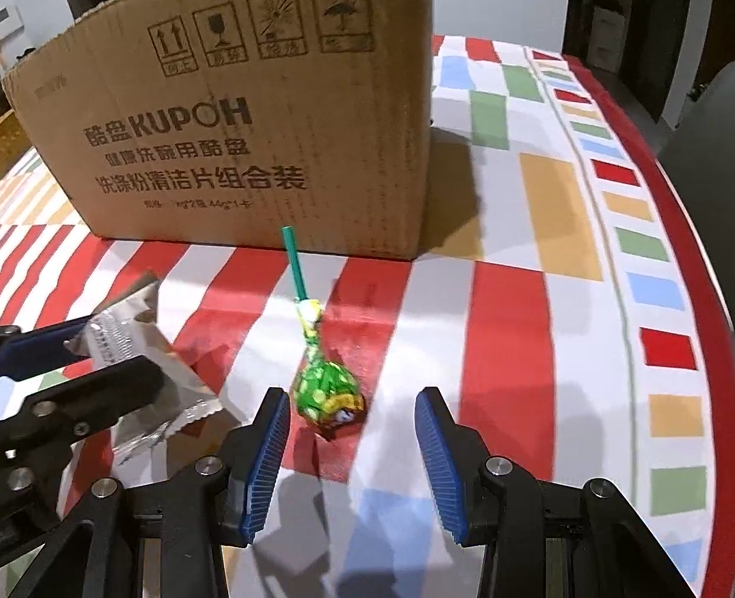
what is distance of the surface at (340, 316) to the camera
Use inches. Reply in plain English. Relative to the camera, the surface at (340, 316) sits at a depth of 6.6 inches.
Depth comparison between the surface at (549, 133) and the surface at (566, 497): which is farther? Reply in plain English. Of the surface at (549, 133) and the surface at (566, 497), the camera is farther from the surface at (549, 133).
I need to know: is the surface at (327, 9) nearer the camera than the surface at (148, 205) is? yes
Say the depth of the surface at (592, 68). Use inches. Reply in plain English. The camera sees the surface at (592, 68) at a depth of 88.0 inches.
